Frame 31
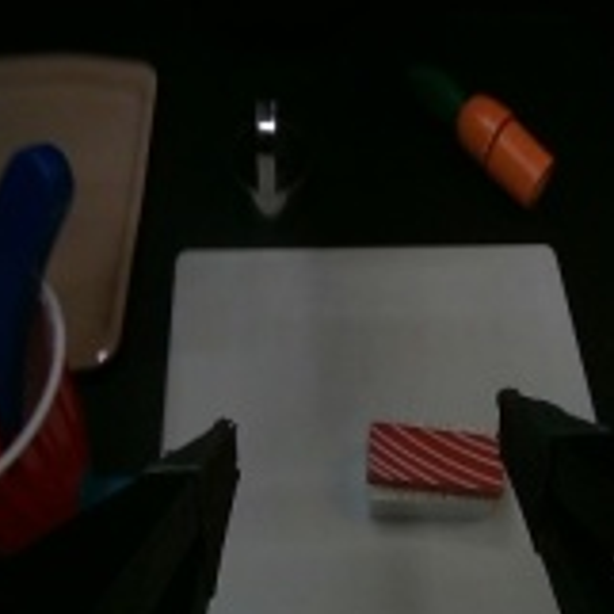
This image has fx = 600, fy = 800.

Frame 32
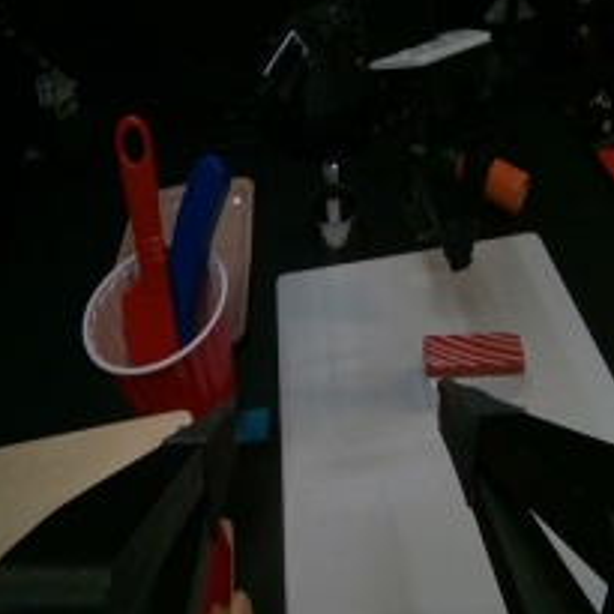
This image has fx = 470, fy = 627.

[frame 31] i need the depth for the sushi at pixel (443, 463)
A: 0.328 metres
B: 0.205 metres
A
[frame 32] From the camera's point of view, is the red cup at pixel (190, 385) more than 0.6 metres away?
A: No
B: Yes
A
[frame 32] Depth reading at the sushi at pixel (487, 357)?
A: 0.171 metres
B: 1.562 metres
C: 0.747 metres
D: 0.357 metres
D
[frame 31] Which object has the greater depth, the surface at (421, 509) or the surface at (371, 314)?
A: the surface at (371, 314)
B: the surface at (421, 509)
A
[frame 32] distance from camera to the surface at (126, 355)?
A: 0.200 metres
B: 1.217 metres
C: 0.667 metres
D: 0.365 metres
D
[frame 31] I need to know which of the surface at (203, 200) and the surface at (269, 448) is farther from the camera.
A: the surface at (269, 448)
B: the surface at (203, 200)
B
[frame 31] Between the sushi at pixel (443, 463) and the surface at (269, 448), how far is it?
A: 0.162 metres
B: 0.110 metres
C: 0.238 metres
B
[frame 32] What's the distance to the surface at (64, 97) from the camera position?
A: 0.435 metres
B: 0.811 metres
B
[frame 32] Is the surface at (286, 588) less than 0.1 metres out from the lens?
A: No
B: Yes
A
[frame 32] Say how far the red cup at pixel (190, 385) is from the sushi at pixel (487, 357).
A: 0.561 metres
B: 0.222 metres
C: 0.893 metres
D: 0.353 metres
B
